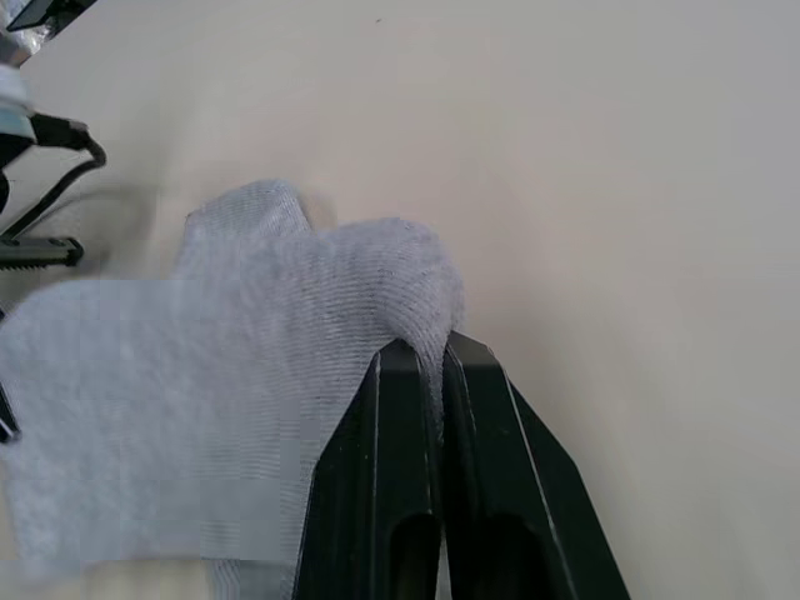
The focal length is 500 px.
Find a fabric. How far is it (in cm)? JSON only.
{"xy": [179, 403], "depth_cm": 15.1}
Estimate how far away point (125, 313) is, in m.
0.173
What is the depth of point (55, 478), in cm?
16.7
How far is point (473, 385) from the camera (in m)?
0.073
